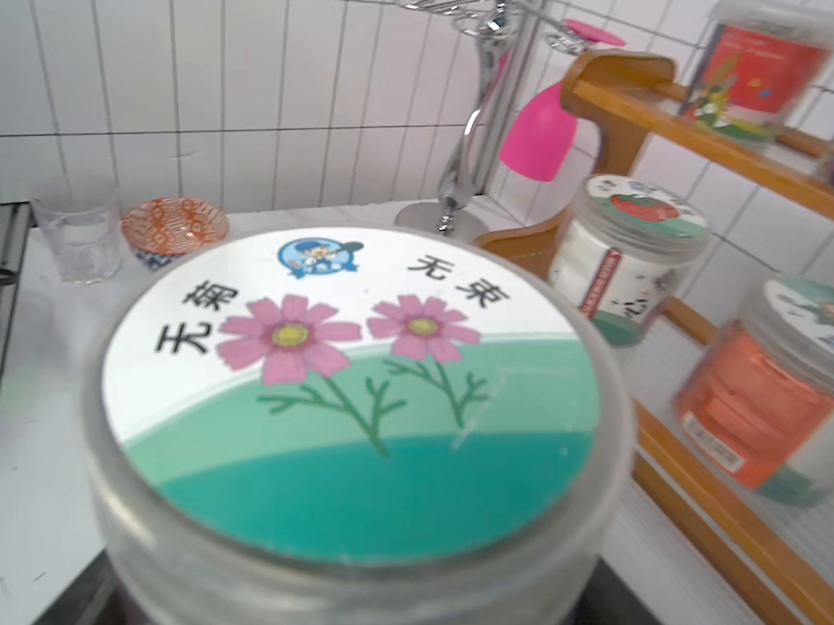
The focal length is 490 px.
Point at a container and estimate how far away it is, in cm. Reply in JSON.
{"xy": [360, 416], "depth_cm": 6.3}
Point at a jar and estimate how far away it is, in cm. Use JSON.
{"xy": [631, 243], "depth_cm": 30.0}
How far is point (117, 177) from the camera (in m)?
0.678
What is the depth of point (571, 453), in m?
0.061
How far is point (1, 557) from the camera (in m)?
0.329
